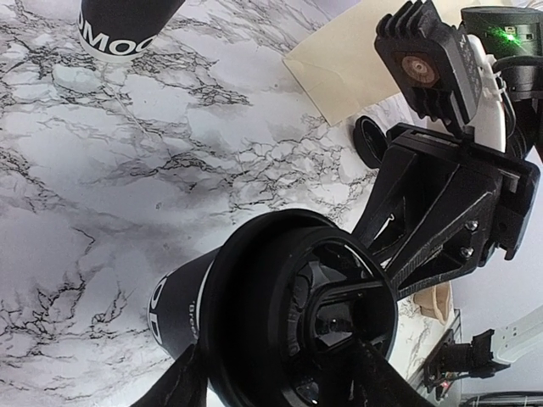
Operator: Distance of the cup at (117, 29) from the lens (millimetres)?
Robot: Approximately 143 mm.
Operator: Left or right: where is the cup at (117, 29) relative to the jaws?
Robot: Left.
